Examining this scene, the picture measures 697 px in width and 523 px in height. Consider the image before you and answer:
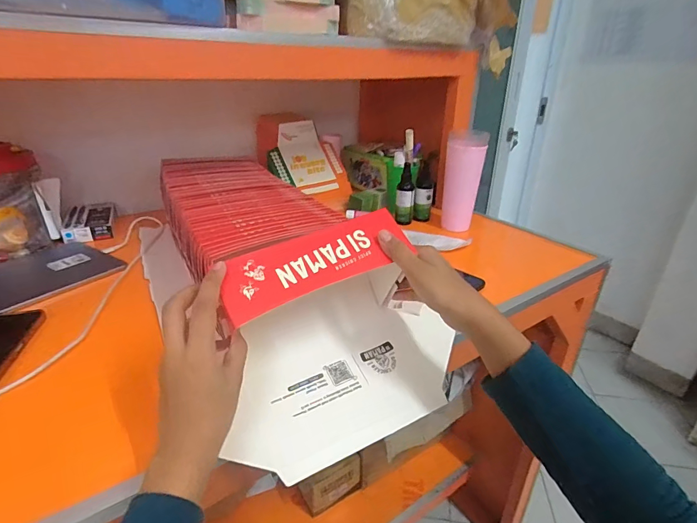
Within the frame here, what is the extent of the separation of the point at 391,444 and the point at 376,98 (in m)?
0.834

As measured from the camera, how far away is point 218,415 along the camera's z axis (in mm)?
292

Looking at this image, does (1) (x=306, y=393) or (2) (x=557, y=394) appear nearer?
(2) (x=557, y=394)

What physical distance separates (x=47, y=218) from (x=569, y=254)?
90.5cm

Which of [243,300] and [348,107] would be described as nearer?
[243,300]

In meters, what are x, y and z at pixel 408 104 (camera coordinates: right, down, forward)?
(0.141, -0.369, 0.916)

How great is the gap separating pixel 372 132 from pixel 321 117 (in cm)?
13.9

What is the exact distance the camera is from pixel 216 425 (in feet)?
0.949

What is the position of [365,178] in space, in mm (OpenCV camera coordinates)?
(44, -212, 1002)

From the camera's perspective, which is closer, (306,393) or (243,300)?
(243,300)

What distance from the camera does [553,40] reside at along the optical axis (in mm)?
1656

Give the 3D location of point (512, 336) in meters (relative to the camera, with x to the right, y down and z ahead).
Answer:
(0.135, 0.062, 0.319)

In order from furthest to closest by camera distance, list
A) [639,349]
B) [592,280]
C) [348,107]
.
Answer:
[639,349] > [348,107] > [592,280]

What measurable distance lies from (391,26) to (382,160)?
31.1 centimetres

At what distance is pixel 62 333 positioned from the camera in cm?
48.1

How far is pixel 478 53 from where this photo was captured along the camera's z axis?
77.2 centimetres

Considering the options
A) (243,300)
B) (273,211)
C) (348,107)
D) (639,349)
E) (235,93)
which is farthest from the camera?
(639,349)

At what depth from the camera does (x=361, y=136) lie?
1.074 meters

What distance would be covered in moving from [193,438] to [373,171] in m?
0.786

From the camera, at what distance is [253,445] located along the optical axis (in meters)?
0.336

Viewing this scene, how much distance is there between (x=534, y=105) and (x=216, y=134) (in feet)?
4.649

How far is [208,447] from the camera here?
0.280m

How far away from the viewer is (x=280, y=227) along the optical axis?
451 mm
